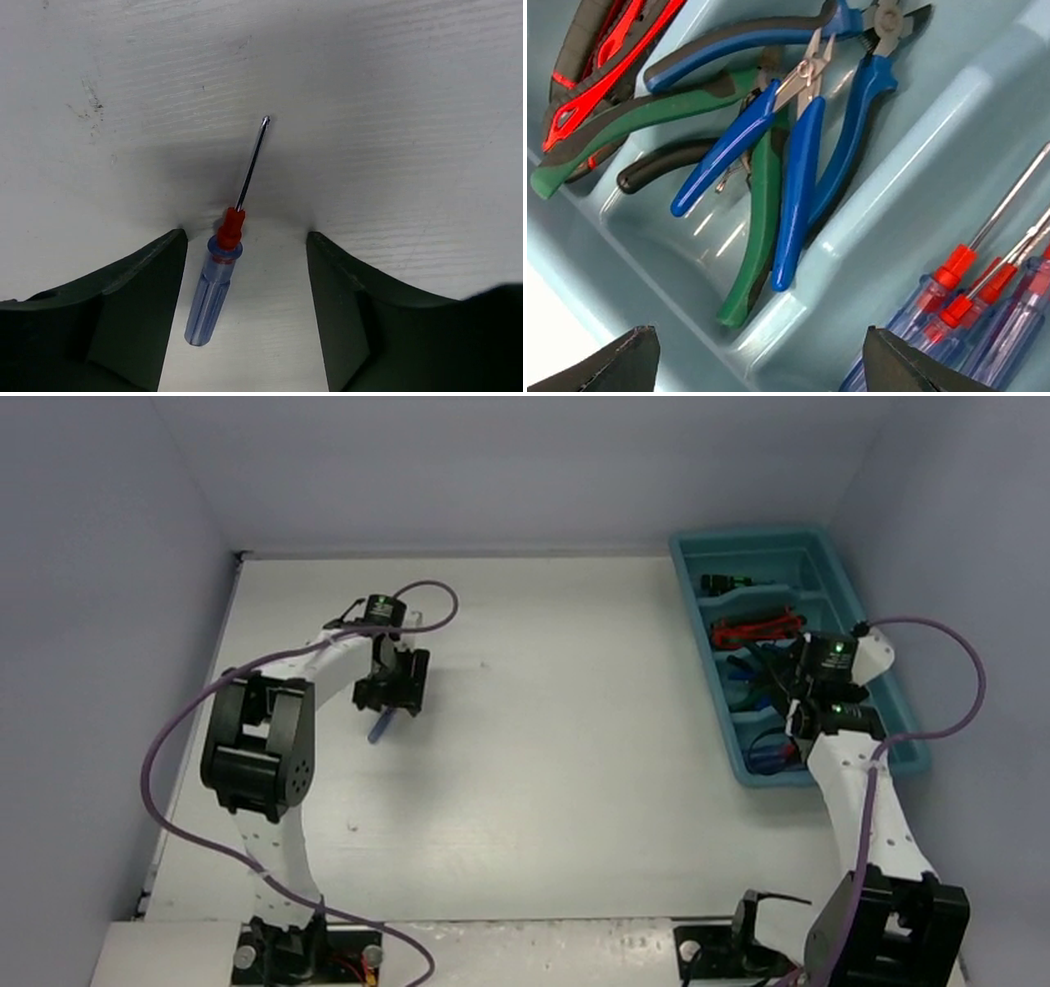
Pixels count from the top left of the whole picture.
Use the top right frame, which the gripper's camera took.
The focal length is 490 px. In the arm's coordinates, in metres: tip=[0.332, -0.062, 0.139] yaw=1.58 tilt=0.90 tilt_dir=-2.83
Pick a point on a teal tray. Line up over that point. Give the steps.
Teal tray: at (675, 302)
Going straight down, the gripper lands at: (829, 309)
Gap right in the picture ≈ -0.081 m
Gap up in the picture ≈ 0.002 m
Picture right, in the arm's axes = (cos(yaw), sin(yaw)) = (cos(1.58), sin(1.58)) = (-0.009, 1.000)
Picture up, in the arm's axes = (-sin(yaw), cos(yaw)) = (-1.000, -0.009)
Move = gap right × picture right + gap up × picture up = -0.081 × (-0.009, 1.000) + 0.002 × (-1.000, -0.009) = (-0.001, -0.081) m
New position = tip + move = (0.332, -0.062) + (-0.001, -0.081) = (0.331, -0.143) m
Length of the move = √((-0.001)² + (-0.081)²) = 0.081 m
Lined up to begin with (within 0.02 m)? 0.081 ≥ 0.02, so no
